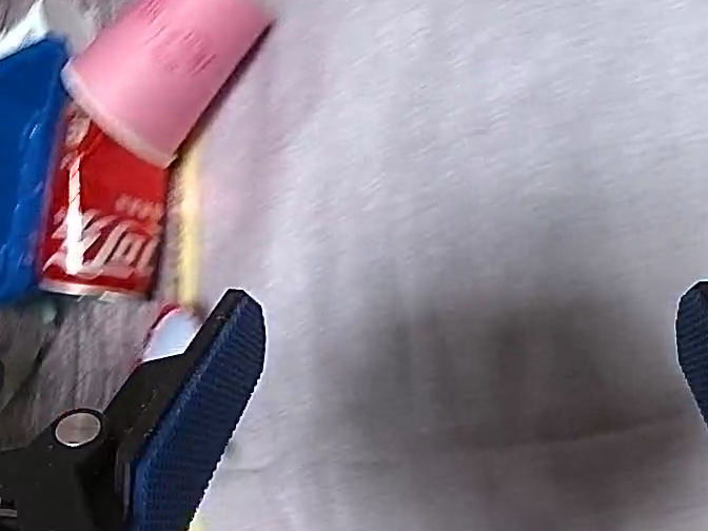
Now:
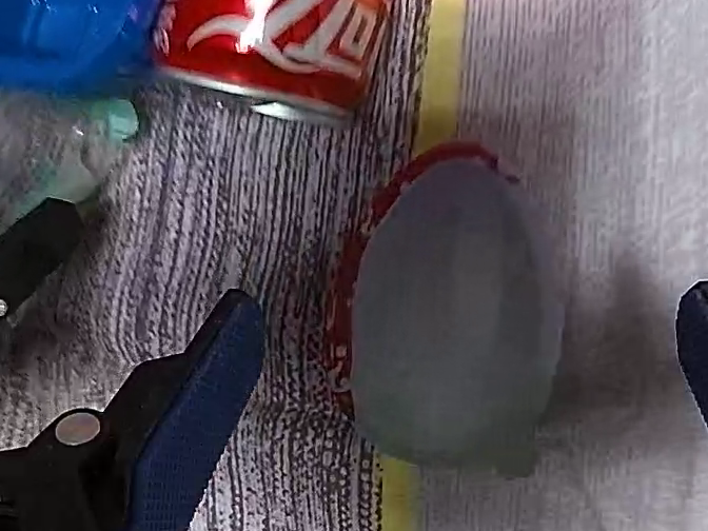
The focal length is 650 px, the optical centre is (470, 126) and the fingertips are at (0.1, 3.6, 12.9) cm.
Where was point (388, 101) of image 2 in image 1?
[165, 284]
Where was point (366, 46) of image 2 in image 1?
[134, 256]
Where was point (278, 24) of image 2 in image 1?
[79, 254]
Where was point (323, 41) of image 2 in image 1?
[101, 259]
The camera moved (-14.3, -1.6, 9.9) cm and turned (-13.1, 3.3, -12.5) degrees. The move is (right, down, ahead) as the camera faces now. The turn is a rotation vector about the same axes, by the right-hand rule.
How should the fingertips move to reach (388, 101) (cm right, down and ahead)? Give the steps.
Same point in image 1: (165, 284)
Lens distortion: too large to triangulate
Depth by eye ~ 17.6 cm
Right of the camera = (x - centre x) * depth / focal length = (388 - 470) * 17.6 / 650 = -2.2 cm
Down from the camera = (y - centre y) * depth / focal length = (101 - 126) * 17.6 / 650 = -0.7 cm
Offset = (right, down, depth) - fingertips = (-2.2, -0.7, 17.6) - (0.1, 3.6, 12.9) = (-2.3, -4.3, 4.7) cm
Between the fingers? no
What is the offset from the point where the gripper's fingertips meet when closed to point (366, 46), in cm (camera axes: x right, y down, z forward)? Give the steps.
Same point in image 1: (134, 256)
Lens distortion: too large to triangulate
Depth by eye ~ 15.6 cm
Right of the camera = (x - centre x) * depth / focal length = (366 - 470) * 15.6 / 650 = -2.5 cm
Down from the camera = (y - centre y) * depth / focal length = (46 - 126) * 15.6 / 650 = -1.9 cm
Offset = (right, down, depth) - fingertips = (-2.5, -1.9, 15.6) - (0.1, 3.6, 12.9) = (-2.6, -5.5, 2.7) cm
Between the fingers? no
